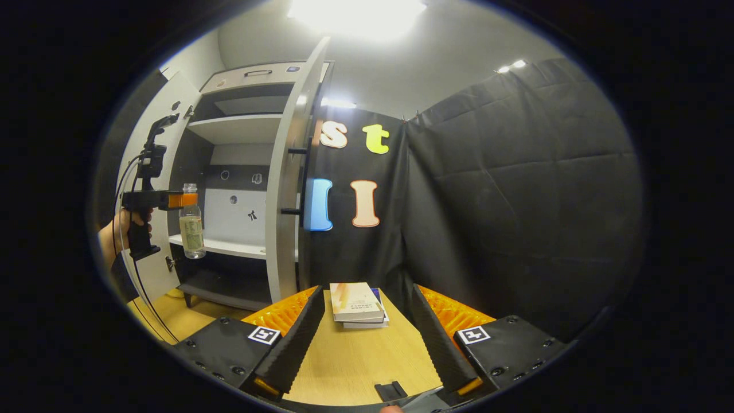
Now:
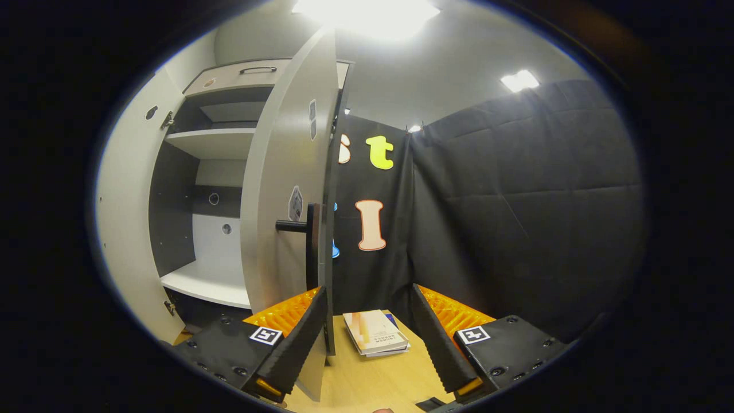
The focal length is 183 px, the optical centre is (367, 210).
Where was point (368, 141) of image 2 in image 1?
[364, 129]
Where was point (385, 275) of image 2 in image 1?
[379, 254]
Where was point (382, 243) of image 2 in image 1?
[375, 221]
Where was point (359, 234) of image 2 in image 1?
[353, 211]
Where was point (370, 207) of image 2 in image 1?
[364, 187]
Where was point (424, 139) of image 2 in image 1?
[417, 126]
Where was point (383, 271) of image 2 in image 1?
[377, 250]
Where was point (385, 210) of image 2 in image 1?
[379, 191]
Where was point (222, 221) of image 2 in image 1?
[230, 193]
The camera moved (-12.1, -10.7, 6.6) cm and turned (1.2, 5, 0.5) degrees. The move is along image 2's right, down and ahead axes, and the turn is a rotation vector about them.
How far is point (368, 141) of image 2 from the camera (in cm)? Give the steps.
Match in image 1: (364, 129)
Lens distortion: too large to triangulate
Estimated depth ≈ 103.3 cm
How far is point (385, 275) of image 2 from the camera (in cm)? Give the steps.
Match in image 1: (379, 254)
Lens distortion: too large to triangulate
Estimated depth ≈ 95.3 cm
